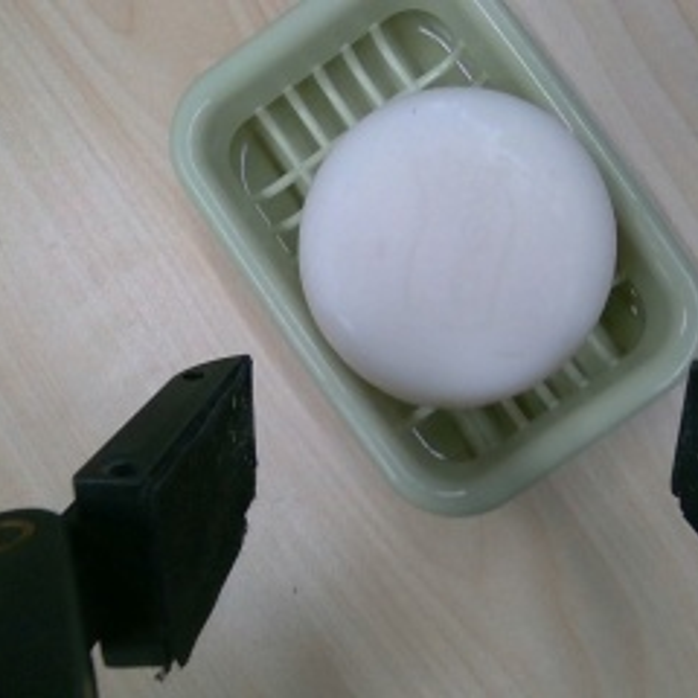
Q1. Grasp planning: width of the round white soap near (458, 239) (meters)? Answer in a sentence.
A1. From the image, the width of the round white soap near (458, 239) is estimated at 0.063 m.

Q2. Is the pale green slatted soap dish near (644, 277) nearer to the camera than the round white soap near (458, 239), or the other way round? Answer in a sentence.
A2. Looking at the round white soap near (458, 239) and the pale green slatted soap dish near (644, 277), what sits nearer the lens is the round white soap.

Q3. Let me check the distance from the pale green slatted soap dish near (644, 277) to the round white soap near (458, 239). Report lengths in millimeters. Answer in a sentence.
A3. The distance separating the pale green slatted soap dish near (644, 277) and the round white soap near (458, 239) is roughly 53 mm.

